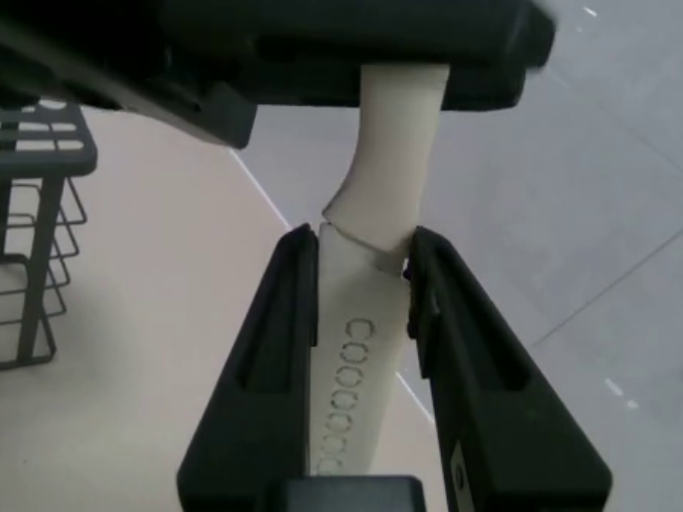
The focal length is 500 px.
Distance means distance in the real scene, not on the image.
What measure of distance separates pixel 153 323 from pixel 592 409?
0.446 metres

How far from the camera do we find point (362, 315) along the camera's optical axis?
4.82 inches

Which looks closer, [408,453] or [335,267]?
[335,267]

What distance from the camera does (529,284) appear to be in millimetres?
536

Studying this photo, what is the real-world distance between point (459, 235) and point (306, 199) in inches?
10.22

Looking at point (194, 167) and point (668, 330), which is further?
point (194, 167)

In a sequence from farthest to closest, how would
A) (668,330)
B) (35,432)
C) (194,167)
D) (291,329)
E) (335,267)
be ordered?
1. (194,167)
2. (668,330)
3. (35,432)
4. (335,267)
5. (291,329)

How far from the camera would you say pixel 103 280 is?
475mm

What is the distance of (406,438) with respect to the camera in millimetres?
550

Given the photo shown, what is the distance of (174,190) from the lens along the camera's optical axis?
0.619 meters

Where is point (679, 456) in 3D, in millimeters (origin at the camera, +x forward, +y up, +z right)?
(461, -185, 311)

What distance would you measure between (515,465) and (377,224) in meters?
0.062

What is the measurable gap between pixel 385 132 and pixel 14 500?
0.369 meters

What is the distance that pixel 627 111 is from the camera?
462mm

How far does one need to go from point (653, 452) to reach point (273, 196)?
0.544m

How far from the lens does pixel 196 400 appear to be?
0.443 m

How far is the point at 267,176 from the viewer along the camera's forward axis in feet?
2.464

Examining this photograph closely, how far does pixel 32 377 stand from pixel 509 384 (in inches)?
16.11

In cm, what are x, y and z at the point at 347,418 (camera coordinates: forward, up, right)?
(13.4, -4.4, 0.1)

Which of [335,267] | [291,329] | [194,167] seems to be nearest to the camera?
[291,329]

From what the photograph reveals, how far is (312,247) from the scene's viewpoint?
0.117 meters

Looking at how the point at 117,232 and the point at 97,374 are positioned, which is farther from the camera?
the point at 117,232

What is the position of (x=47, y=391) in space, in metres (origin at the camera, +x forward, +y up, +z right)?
(0.381, -0.107, -0.231)
